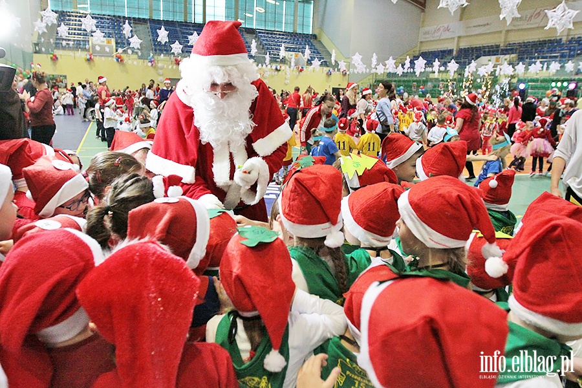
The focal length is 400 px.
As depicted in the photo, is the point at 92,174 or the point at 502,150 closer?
the point at 92,174

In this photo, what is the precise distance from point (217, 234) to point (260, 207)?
1.05 m

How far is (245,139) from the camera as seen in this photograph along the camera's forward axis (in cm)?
253

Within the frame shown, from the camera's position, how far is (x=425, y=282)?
909 millimetres

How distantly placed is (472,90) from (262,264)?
19866 mm

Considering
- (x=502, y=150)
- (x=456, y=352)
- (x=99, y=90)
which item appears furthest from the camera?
(x=99, y=90)

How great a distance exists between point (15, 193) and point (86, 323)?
1.62 meters

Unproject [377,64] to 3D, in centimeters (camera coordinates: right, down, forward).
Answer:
(541, -812, 2512)

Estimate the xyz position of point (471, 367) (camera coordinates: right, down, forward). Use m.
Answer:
(0.37, 0.36, 0.82)

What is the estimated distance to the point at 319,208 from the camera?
1.50m

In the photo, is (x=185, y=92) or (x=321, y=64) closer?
(x=185, y=92)

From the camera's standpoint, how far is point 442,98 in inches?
642

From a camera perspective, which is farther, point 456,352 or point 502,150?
point 502,150

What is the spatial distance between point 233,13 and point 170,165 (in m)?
26.4

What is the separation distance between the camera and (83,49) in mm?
19906

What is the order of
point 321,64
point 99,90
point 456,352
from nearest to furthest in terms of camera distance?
point 456,352 → point 99,90 → point 321,64

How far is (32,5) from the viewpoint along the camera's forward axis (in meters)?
16.6

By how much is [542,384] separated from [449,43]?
86.9ft

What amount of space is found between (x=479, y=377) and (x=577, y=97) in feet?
55.8

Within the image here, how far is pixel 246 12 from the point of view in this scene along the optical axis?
2617 centimetres

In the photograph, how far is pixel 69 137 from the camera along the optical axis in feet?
34.7

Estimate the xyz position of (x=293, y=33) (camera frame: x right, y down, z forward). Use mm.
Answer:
(201, -11032, 27641)

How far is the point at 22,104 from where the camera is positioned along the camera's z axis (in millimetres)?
5988
